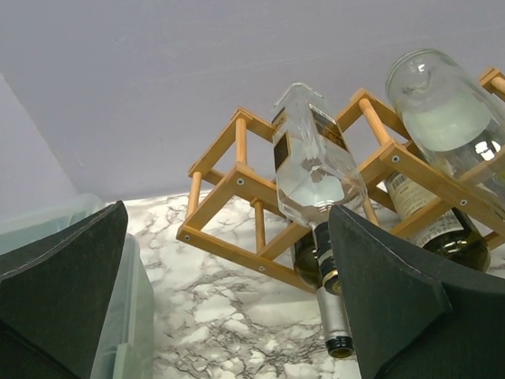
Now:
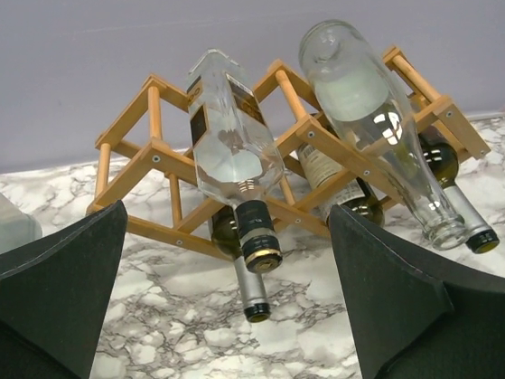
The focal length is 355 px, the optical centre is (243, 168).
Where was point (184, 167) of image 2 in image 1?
[267, 191]
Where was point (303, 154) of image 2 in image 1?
[392, 185]
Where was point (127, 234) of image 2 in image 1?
[212, 259]
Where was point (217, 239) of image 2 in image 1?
[299, 268]
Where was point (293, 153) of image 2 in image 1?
[381, 184]
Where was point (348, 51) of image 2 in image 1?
[437, 75]
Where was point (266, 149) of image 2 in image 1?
[348, 173]
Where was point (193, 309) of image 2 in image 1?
[274, 340]
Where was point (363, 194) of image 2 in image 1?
[462, 228]
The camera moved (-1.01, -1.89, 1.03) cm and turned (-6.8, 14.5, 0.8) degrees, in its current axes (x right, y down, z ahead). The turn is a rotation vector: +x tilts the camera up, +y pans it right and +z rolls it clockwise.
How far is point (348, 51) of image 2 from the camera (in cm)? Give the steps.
Same point in image 1: (437, 75)
Lens distortion: small
With the camera's turn undone = (437, 75) rotated by (6.8, -14.5, -0.8) degrees = (336, 38)
Parallax in y = 38 − 51 = -13 px
Pixels from centre = 38 − 168 = -130 px
Depth = (focal length × move down − pixels from centre × move ahead) / parallax = (355 × (-1.89) − (-130) × 1.03) / (-13) = (-670.95 − (-133.9)) / (-13) = -537.05 / (-13) = 41.3 cm
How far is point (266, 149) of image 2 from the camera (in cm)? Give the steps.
Same point in image 1: (348, 173)
Lens distortion: small
With the camera's turn undone = (348, 173) rotated by (6.8, -14.5, -0.8) degrees = (255, 130)
Parallax in y = 130 − 149 = -19 px
Pixels from centre = 130 − 168 = -38 px
Depth = (focal length × move down − pixels from centre × move ahead) / parallax = (355 × (-1.89) − (-38) × 1.03) / (-19) = (-670.95 − (-39.14)) / (-19) = -631.81 / (-19) = 33.3 cm
